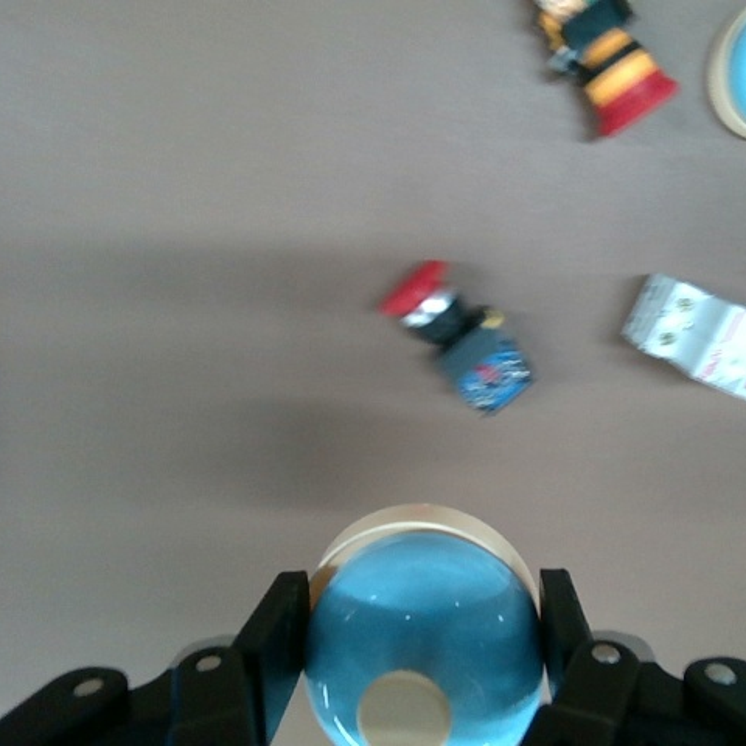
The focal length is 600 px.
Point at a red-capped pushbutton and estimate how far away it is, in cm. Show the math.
Location: (425, 278)
Edges: (386, 314), (445, 262)
Size in pixels = sqrt((445 - 386)^2 + (314 - 262)^2) = 79 px
Physical size: about 3.9 cm
Distance = focal length * physical size / size in pixels = 600 * 3.9 / 79 = 29.6 cm
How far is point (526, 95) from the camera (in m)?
0.288
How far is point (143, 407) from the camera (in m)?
0.328
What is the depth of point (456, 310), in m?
0.293
